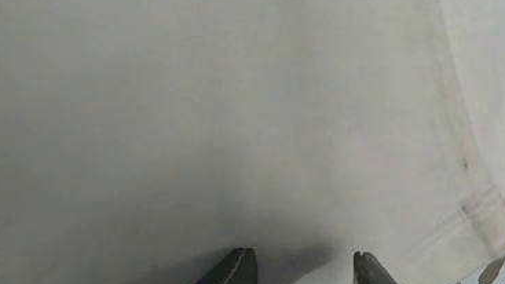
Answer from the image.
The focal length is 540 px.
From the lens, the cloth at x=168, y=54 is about 5 in away.
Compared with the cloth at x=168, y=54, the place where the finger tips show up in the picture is lower.
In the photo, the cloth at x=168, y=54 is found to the left of the gripper.
